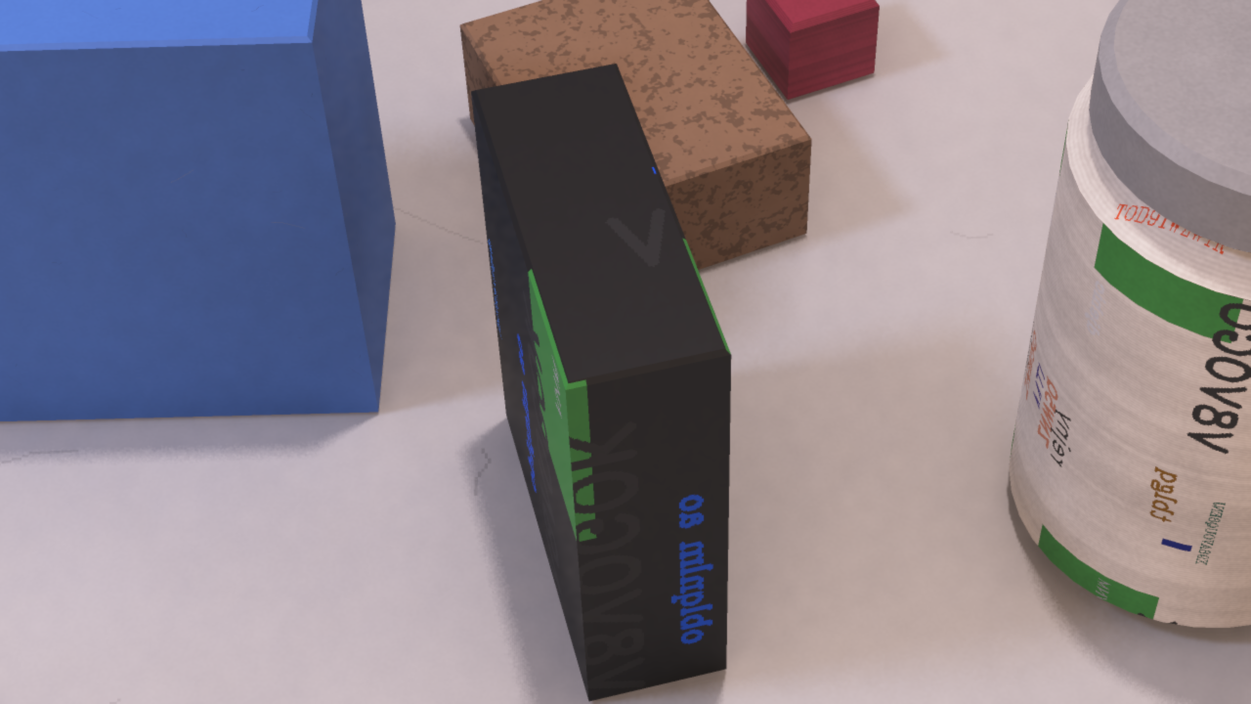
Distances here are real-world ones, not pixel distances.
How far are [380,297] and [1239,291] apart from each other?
183mm

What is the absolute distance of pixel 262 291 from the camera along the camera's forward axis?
39.3 cm

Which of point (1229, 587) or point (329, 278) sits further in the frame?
point (329, 278)

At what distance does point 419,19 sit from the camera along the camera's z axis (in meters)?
0.503

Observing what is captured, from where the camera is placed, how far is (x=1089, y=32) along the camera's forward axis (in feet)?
1.618

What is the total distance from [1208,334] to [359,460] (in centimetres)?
17.1

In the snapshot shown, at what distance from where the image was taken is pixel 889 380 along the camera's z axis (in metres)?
0.423

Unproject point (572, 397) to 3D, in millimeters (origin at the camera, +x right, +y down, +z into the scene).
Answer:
(-8, 7, 311)

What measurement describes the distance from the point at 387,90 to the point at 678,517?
183mm

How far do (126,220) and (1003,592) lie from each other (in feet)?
0.574

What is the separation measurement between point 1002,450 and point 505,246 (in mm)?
117

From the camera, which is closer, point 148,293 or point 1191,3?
point 1191,3

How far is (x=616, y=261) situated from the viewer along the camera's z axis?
1.069ft

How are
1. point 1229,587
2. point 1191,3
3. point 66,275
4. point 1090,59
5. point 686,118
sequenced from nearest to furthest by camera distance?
1. point 1191,3
2. point 1229,587
3. point 66,275
4. point 686,118
5. point 1090,59

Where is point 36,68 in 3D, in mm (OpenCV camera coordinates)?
(-99, -48, 352)

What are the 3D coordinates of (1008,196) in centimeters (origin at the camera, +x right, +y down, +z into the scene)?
(8.4, -3.4, 45.7)

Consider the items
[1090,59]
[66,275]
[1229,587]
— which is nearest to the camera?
[1229,587]

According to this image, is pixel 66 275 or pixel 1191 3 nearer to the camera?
pixel 1191 3

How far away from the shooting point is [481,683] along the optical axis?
14.85 inches

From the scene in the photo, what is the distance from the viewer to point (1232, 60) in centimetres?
31.8

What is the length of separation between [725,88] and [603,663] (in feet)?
0.443

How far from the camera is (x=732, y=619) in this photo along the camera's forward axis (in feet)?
1.263

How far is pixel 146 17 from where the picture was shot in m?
0.353
